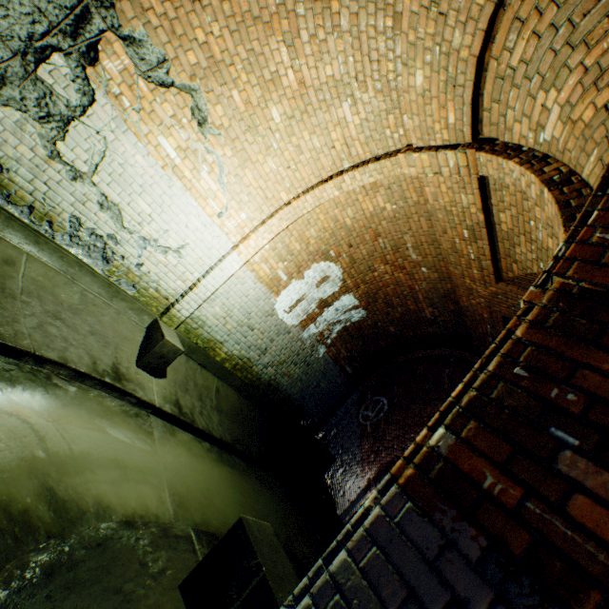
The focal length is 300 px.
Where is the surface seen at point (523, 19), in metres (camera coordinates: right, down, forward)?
(1.72, -2.24, 2.39)

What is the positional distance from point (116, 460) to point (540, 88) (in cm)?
476

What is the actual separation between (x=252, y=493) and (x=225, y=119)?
16.7 feet

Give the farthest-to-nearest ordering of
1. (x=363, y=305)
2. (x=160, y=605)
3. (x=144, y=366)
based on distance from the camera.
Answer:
1. (x=363, y=305)
2. (x=144, y=366)
3. (x=160, y=605)

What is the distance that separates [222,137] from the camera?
4211 millimetres

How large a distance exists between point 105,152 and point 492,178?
14.9ft

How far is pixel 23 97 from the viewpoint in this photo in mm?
2836

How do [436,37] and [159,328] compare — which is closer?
[436,37]

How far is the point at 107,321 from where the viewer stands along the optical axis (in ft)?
13.3

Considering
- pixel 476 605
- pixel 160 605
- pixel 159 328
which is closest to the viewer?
pixel 476 605

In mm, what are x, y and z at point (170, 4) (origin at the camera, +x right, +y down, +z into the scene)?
(-1343, -3016, 3059)

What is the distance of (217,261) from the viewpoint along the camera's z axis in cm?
502

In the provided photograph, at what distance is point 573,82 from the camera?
225cm

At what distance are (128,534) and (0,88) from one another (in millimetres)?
3822

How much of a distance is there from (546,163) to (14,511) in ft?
14.8

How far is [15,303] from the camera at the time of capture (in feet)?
9.86

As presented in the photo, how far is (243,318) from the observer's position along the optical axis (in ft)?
18.7

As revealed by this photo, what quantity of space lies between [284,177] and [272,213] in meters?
0.60

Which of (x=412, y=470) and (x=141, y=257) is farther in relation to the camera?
(x=141, y=257)

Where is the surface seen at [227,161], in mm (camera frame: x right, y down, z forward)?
(-1113, -2082, 4426)

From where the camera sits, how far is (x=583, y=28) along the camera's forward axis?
82.2 inches

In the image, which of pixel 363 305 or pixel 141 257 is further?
pixel 363 305

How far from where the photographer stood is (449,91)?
10.3 feet
